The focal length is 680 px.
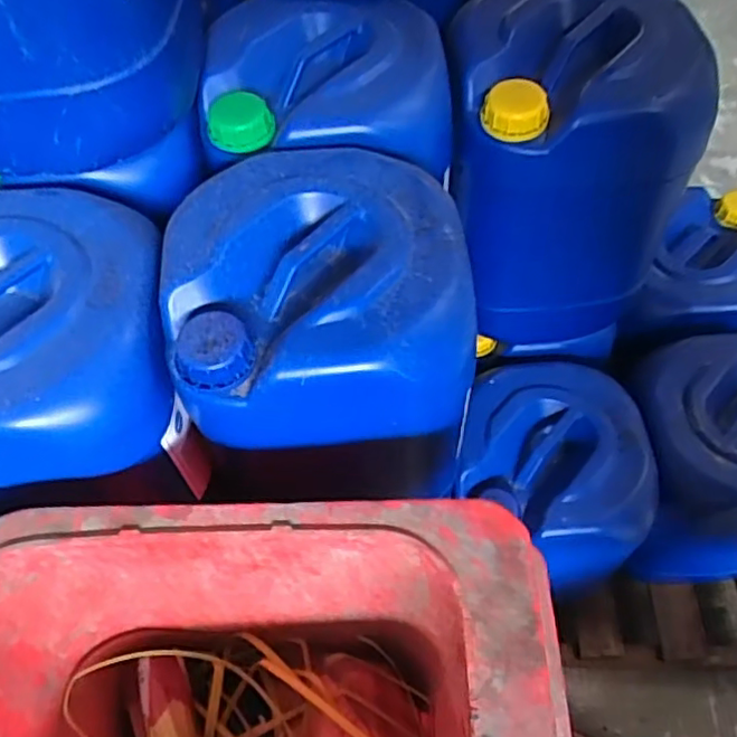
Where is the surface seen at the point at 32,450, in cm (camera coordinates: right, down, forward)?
(-28.0, 6.9, 56.2)

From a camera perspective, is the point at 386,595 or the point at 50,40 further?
the point at 386,595

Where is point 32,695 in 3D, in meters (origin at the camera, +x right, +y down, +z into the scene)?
(-0.326, 0.317, 0.638)

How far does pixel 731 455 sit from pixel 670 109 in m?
0.48

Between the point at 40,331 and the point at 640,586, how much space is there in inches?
44.04

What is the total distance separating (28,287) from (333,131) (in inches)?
13.64

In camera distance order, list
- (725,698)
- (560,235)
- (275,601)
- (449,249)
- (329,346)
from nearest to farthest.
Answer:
(329,346), (449,249), (275,601), (560,235), (725,698)

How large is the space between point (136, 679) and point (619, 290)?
2.624 ft

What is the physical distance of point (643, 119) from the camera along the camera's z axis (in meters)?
0.74

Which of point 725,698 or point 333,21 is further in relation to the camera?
point 725,698

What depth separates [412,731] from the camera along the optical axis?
75.9 centimetres

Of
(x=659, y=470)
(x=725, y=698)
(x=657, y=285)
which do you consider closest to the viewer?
(x=659, y=470)

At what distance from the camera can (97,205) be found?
671 millimetres

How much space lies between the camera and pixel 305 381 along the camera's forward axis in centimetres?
56.2

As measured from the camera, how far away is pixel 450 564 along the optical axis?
512 millimetres

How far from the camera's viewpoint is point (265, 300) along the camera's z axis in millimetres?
630

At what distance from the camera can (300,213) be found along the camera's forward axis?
665 mm

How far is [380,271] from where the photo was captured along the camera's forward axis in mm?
601

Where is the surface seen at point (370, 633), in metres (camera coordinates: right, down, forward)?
(0.003, 0.323, 0.807)

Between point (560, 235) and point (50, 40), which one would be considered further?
point (560, 235)

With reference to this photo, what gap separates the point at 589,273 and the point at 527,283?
0.08 meters

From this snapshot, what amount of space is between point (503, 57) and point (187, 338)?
0.51 m

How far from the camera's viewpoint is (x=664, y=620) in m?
1.22
